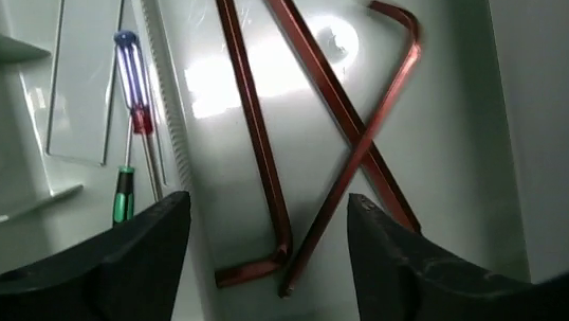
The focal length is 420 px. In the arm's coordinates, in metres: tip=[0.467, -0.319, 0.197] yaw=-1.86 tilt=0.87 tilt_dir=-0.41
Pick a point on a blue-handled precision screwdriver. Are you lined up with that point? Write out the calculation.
Blue-handled precision screwdriver: at (129, 67)
Where the gripper would land if lowered vertically: (257, 189)
Offset right in the picture: about -0.084 m
Offset up in the picture: about 0.076 m
Picture right, in the arm's axes = (cos(yaw), sin(yaw)) = (cos(-1.86), sin(-1.86)) = (-0.285, -0.958)
Picture up, in the arm's axes = (-sin(yaw), cos(yaw)) = (0.958, -0.285)
Move = offset right * picture right + offset up * picture up = -0.084 * (-0.285, -0.958) + 0.076 * (0.958, -0.285) = (0.097, 0.059) m
Target = tip + move = (0.467, -0.319) + (0.097, 0.059) = (0.564, -0.260) m
Length of the move = sqrt(0.097^2 + 0.059^2) = 0.114 m
Lined up (within 0.02 m)? 0.114 >= 0.02, so no
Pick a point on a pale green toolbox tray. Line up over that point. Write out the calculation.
Pale green toolbox tray: at (470, 109)
Where the gripper would land if lowered vertically: (257, 189)
Offset right in the picture: about 0.102 m
Offset up in the picture: about 0.038 m
Picture right, in the arm's axes = (cos(yaw), sin(yaw)) = (cos(-1.86), sin(-1.86)) = (-0.285, -0.958)
Picture up, in the arm's axes = (-sin(yaw), cos(yaw)) = (0.958, -0.285)
Move = offset right * picture right + offset up * picture up = 0.102 * (-0.285, -0.958) + 0.038 * (0.958, -0.285) = (0.007, -0.109) m
Target = tip + move = (0.467, -0.319) + (0.007, -0.109) = (0.474, -0.428) m
Length of the move = sqrt(0.007^2 + (-0.109)^2) = 0.109 m
Already lined up (within 0.02 m)? 0.109 >= 0.02, so no
